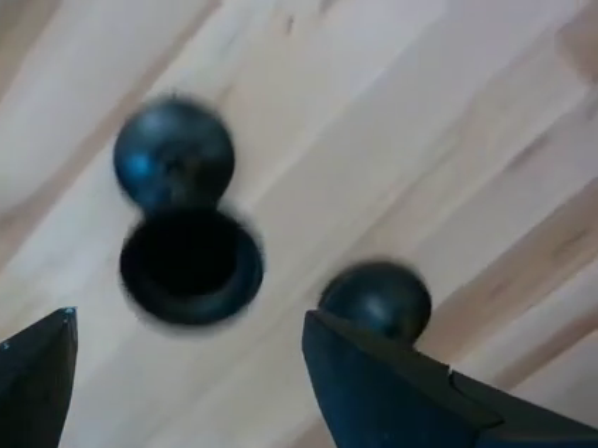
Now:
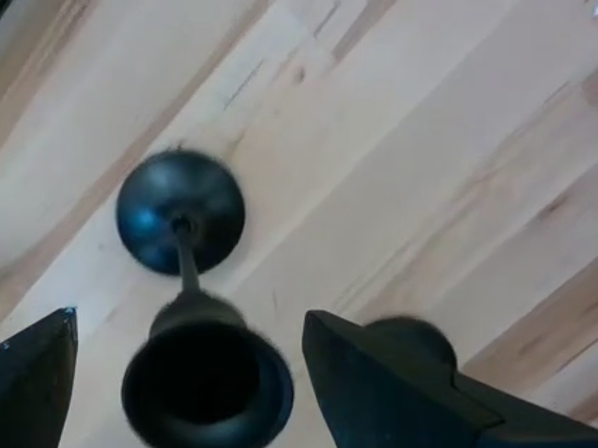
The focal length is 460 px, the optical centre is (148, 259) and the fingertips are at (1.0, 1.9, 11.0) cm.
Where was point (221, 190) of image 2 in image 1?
[212, 138]
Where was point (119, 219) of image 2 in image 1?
[117, 164]
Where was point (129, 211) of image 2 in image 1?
[126, 157]
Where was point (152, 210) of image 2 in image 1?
[148, 154]
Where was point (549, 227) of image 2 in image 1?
[524, 170]
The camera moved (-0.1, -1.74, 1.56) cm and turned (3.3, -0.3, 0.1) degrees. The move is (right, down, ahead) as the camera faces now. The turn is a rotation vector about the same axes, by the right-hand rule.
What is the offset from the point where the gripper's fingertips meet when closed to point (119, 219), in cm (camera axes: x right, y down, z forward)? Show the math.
In image 1: (117, 164)
Lens distortion: small
With the camera's turn undone = (117, 164) rotated by (-3.3, 0.3, -0.1) degrees = (120, 191)
Disparity in y = 191 - 219 = -28 px
Pixels from centre = 191 - 259 = -68 px
Depth = (focal length × move down - pixels from centre × move ahead) / disparity = (460 × (-1.74) - (-68) × 1.56) / (-28) = (-800.4 - (-106.08)) / (-28) = -694.32 / (-28) = 24.8 cm
Right of the camera = (x - centre x) × depth / focal length = (119 - 148) × 24.8 / 460 = -1.6 cm
Down from the camera = (y - centre y) × depth / focal length = (219 - 259) × 24.8 / 460 = -2.2 cm
From the fingertips = (right, down, depth) - fingertips = (-1.6, -2.2, 24.8) - (1.0, 1.9, 11.0) = (-2.6, -4.1, 13.8) cm
Is that point where the fingertips would close? no
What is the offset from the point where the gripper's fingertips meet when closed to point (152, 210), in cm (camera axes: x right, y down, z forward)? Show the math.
In image 1: (148, 154)
Lens distortion: small
With the camera's turn undone = (148, 154) rotated by (-3.3, 0.3, -0.1) degrees = (150, 182)
Disparity in y = 182 - 210 = -28 px
Pixels from centre = 182 - 259 = -77 px
Depth = (focal length × move down - pixels from centre × move ahead) / disparity = (460 × (-1.74) - (-77) × 1.56) / (-28) = (-800.4 - (-120.12)) / (-28) = -680.28 / (-28) = 24.3 cm
Right of the camera = (x - centre x) × depth / focal length = (152 - 148) × 24.3 / 460 = 0.2 cm
Down from the camera = (y - centre y) × depth / focal length = (210 - 259) × 24.3 / 460 = -2.6 cm
From the fingertips = (right, down, depth) - fingertips = (0.2, -2.6, 24.3) - (1.0, 1.9, 11.0) = (-0.8, -4.5, 13.3) cm
Is that point where the fingertips would close? no
